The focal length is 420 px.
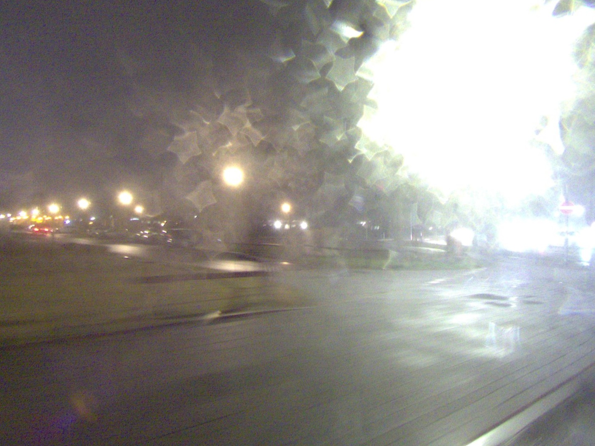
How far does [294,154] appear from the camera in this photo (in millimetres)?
42688

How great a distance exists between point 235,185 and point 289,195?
24.1 feet

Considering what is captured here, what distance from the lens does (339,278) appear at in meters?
11.9

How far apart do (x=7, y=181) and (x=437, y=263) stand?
1348 inches

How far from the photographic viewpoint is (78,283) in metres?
9.24

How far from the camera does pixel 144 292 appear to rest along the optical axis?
8092mm

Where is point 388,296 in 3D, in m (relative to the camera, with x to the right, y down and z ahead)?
(1.92, 1.49, 8.82)

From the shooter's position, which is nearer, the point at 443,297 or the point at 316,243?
the point at 443,297

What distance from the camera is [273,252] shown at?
2310 centimetres

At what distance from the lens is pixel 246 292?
27.4ft

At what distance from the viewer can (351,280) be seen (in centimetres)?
1138

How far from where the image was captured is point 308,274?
41.6 ft

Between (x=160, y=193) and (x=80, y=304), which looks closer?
(x=80, y=304)

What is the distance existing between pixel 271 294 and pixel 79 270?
24.5 ft

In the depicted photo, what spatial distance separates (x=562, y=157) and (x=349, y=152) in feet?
98.2

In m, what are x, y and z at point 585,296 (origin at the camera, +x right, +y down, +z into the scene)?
(6.23, 1.54, 9.13)

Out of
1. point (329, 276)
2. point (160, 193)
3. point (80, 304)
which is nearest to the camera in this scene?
point (80, 304)

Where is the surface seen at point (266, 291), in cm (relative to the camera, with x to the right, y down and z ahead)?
(-67, 140, 883)

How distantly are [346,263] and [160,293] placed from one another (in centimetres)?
1020

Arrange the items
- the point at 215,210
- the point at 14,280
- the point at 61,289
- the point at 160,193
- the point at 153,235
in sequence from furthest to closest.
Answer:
the point at 160,193, the point at 215,210, the point at 153,235, the point at 14,280, the point at 61,289

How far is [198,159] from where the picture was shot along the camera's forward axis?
4659 cm

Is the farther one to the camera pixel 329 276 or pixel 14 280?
pixel 329 276

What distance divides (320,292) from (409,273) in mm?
5387
